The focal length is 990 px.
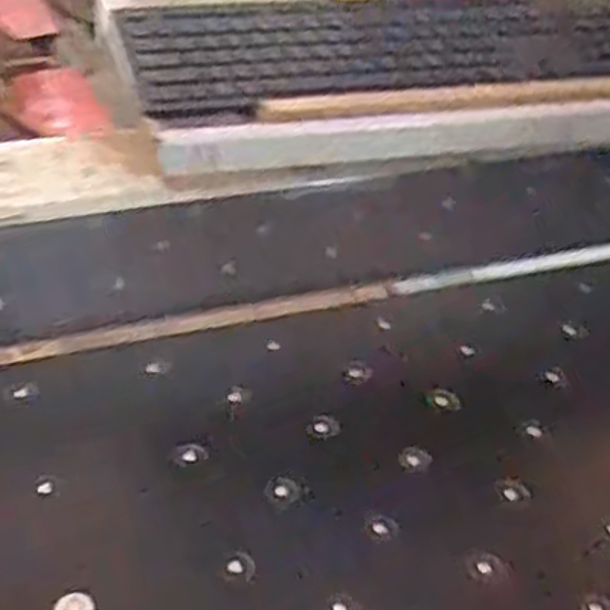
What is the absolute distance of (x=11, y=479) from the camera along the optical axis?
656mm

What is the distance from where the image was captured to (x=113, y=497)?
0.644m

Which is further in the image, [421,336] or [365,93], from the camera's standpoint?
[421,336]

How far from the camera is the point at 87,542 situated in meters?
0.616

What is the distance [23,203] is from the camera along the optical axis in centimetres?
73.0

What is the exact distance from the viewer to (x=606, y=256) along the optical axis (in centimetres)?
95.7

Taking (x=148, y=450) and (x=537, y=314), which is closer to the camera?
(x=148, y=450)

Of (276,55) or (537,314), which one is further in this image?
(537,314)

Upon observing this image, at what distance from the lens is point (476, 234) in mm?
1029

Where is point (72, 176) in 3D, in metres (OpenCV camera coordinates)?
(-0.178, -0.099, 0.751)

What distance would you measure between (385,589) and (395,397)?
0.580 feet

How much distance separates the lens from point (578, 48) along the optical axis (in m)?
0.817

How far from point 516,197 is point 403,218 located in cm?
13.2

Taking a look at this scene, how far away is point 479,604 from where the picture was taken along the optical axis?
0.606 meters

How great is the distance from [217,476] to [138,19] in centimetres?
35.5

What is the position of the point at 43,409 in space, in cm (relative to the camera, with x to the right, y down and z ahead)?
(-19.0, 7.6, 71.4)

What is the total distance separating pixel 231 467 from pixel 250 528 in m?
0.057

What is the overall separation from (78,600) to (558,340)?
448mm

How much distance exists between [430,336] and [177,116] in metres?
0.292

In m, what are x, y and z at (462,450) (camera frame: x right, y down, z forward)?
(0.113, 0.104, 0.709)

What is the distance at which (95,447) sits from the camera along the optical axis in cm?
68.1

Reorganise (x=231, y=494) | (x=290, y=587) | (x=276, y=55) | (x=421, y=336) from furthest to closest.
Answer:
(x=421, y=336)
(x=276, y=55)
(x=231, y=494)
(x=290, y=587)

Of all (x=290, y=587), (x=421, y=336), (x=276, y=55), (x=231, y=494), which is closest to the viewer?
(x=290, y=587)
